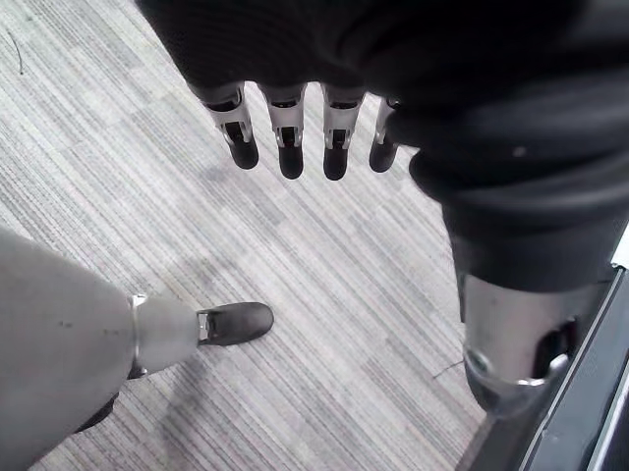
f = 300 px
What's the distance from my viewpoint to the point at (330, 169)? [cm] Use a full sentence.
The point at (330, 169) lies at roughly 18.9cm from the camera.
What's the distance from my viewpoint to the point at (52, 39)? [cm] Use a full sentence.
The point at (52, 39) lies at roughly 57.5cm from the camera.
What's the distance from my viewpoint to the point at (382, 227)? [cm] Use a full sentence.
The point at (382, 227) lies at roughly 64.7cm from the camera.
